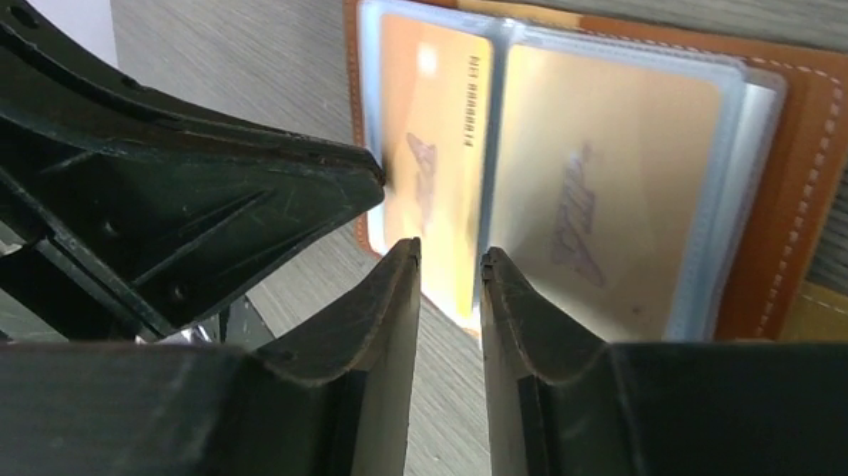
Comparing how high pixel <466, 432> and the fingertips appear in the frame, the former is lower.
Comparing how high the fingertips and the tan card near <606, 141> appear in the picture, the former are lower.
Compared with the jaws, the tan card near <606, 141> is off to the right.
